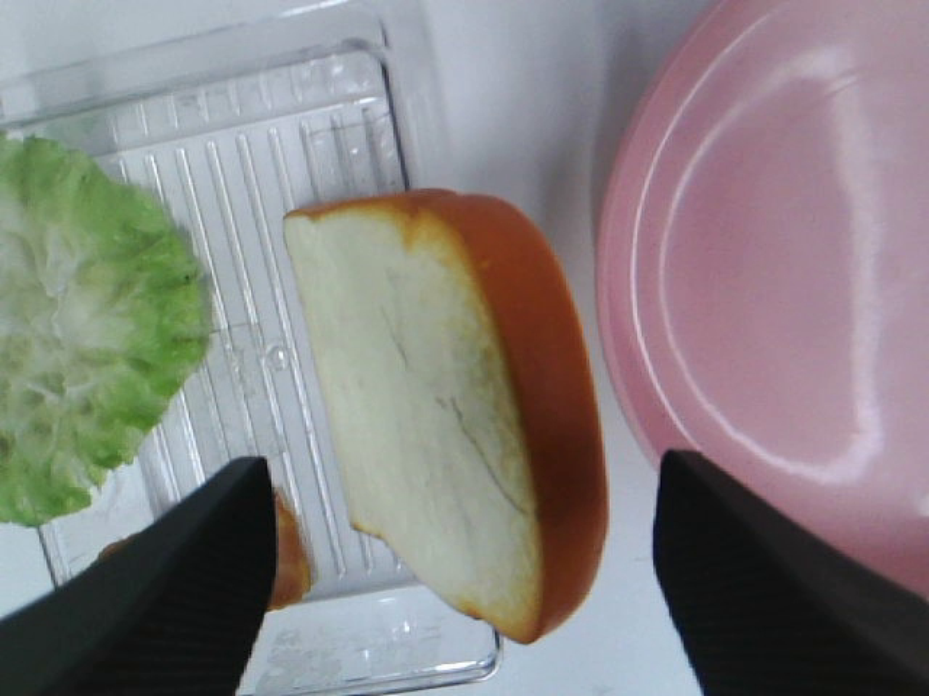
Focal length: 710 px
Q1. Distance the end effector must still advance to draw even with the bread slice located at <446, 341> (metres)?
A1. 0.029 metres

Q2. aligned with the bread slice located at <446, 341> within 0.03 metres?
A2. Yes

